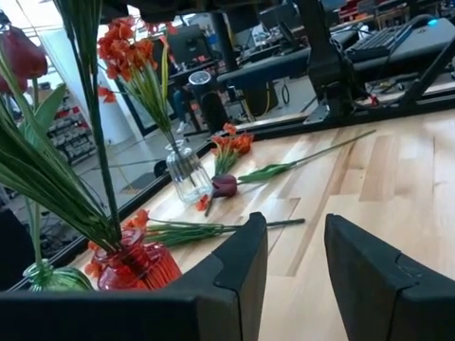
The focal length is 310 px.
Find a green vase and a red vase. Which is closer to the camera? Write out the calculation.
Green vase: pixel (63, 278), depth ~ 35.1 cm
Red vase: pixel (140, 268), depth ~ 21.2 cm
Compare the depths: 21.2 < 35.1
Closer: red vase
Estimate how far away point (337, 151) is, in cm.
56.6
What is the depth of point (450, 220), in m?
0.319
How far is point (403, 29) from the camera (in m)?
1.119
